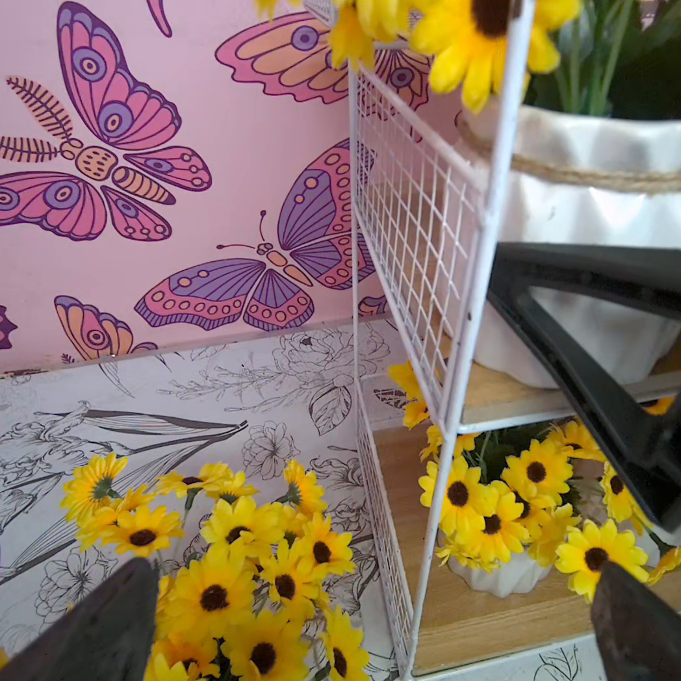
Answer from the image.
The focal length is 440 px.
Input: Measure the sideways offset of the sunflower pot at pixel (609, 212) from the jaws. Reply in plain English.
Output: Roughly 64 millimetres right.
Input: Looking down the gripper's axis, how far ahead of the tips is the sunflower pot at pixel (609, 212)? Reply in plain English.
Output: 59 millimetres along the approach axis.
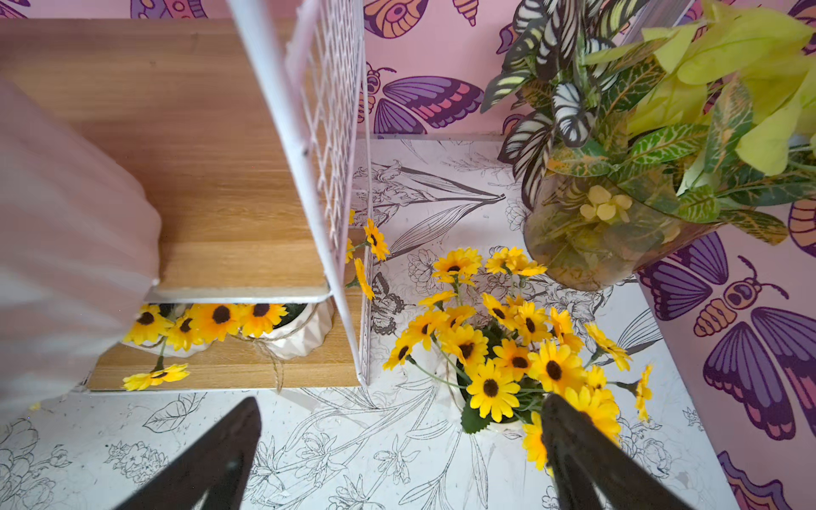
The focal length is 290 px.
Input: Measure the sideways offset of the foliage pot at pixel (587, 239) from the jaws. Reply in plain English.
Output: Roughly 211 millimetres right.
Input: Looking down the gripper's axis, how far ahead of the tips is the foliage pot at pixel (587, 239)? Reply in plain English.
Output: 237 millimetres along the approach axis.
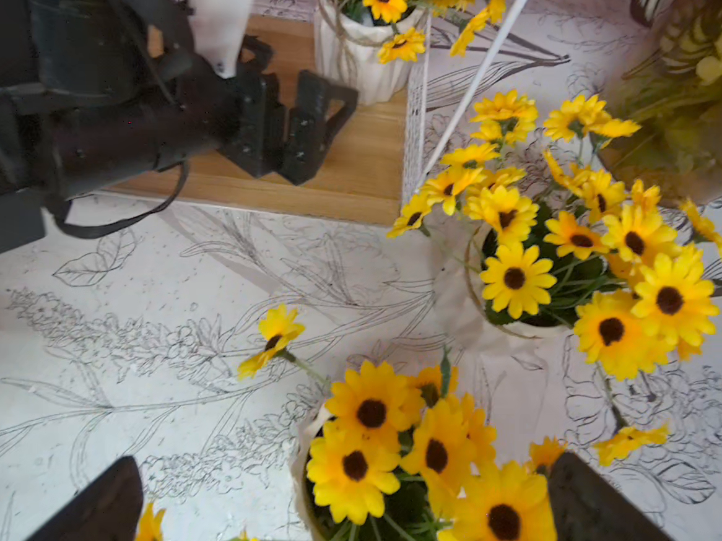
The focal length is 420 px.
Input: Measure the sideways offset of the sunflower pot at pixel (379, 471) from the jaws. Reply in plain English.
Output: Roughly 13 millimetres right.
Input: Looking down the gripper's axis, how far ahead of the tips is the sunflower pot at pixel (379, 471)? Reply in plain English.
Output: 57 millimetres along the approach axis.
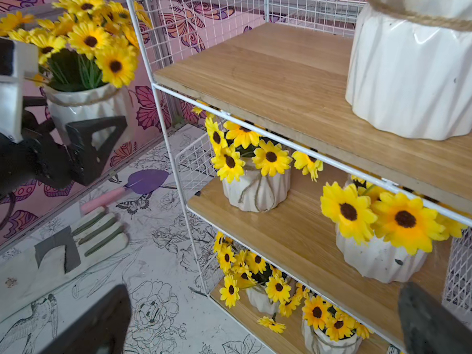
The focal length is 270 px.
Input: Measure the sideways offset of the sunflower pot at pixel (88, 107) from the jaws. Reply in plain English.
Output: Roughly 205 millimetres left.
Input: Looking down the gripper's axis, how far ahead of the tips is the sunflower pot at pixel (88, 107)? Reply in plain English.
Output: 233 millimetres along the approach axis.
